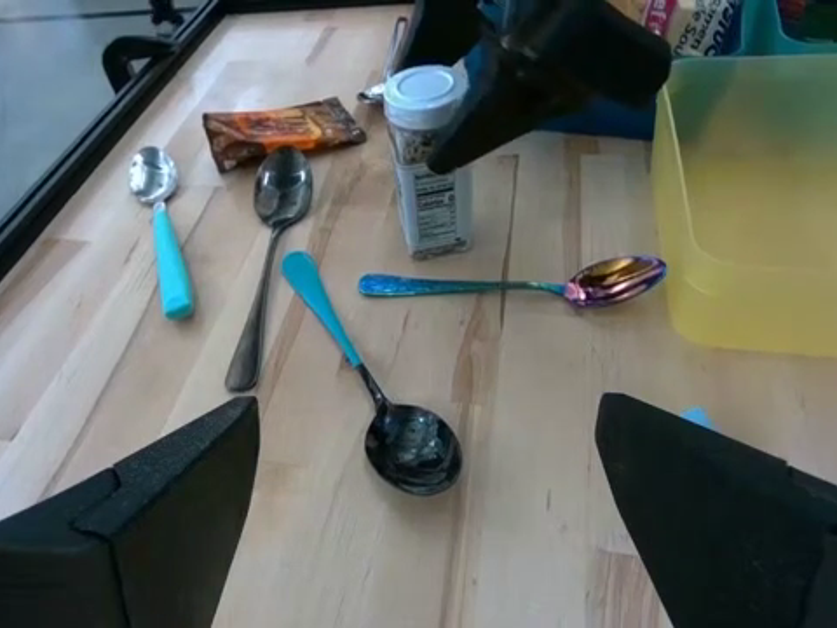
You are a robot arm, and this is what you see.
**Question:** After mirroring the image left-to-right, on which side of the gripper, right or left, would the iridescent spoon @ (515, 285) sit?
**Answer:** left

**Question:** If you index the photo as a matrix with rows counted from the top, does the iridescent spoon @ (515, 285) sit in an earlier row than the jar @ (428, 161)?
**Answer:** no

